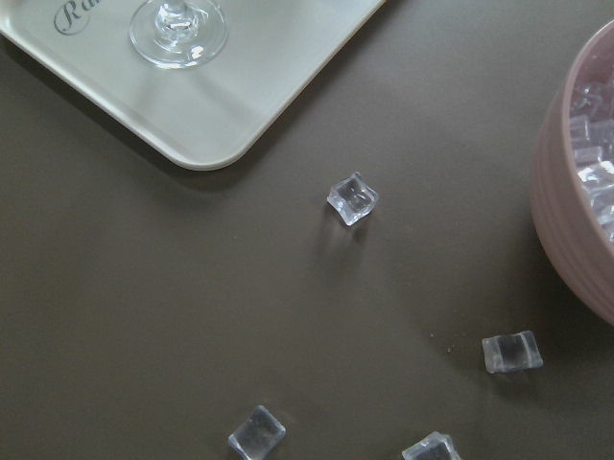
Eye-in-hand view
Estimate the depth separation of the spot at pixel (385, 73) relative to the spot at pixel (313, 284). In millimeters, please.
61 mm

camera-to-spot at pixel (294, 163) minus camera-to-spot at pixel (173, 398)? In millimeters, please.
57 mm

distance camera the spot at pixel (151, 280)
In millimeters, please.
258 mm

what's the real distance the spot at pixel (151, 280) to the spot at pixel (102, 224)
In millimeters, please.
47 mm

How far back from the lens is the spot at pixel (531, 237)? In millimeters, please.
286 mm

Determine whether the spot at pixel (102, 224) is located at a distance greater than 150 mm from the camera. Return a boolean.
true

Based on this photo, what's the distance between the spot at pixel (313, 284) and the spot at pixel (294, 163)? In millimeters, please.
82 mm

